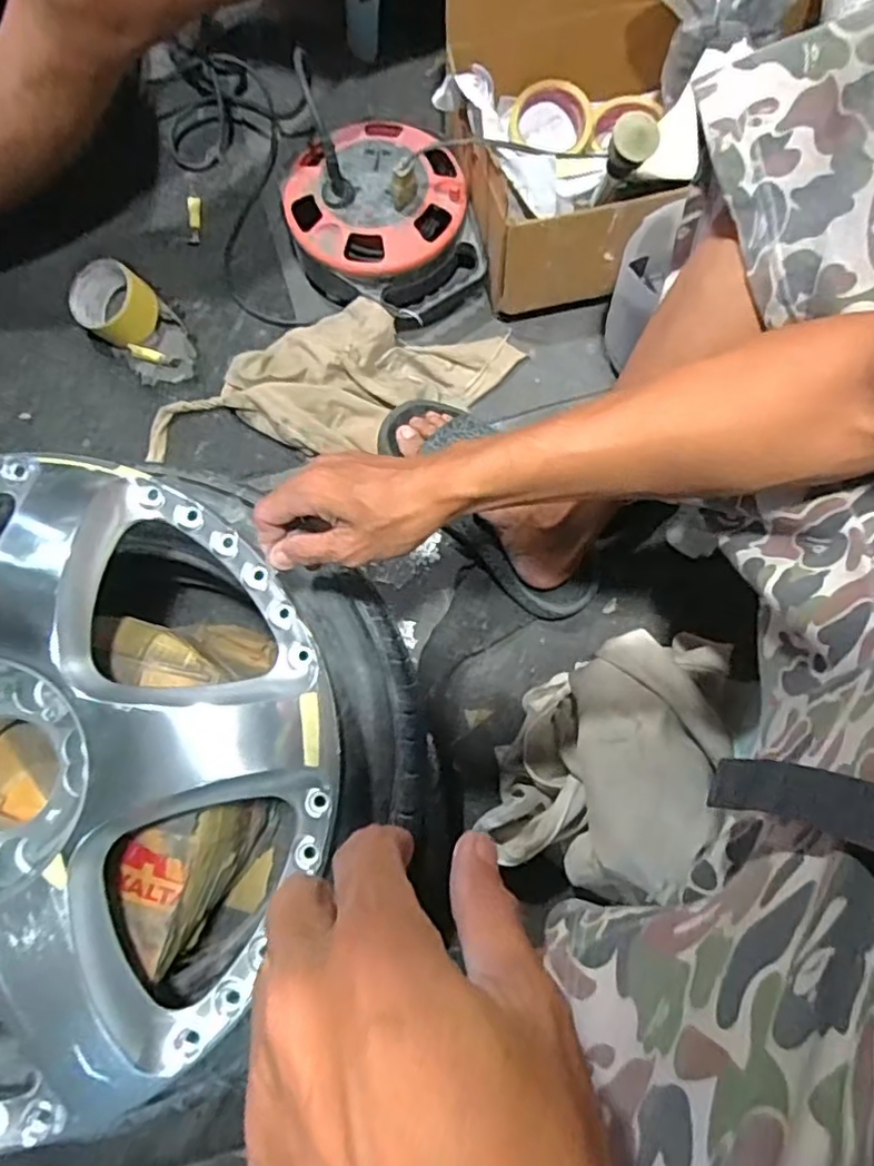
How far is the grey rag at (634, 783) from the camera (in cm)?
61.0
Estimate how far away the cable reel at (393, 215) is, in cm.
76.5
